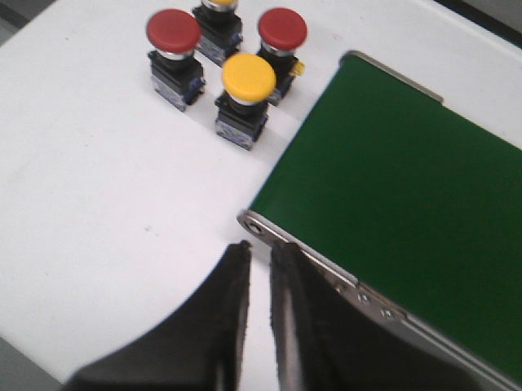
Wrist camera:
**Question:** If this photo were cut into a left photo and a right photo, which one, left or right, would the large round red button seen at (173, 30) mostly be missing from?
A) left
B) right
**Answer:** B

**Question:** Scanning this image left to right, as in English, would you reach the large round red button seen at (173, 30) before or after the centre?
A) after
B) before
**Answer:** B

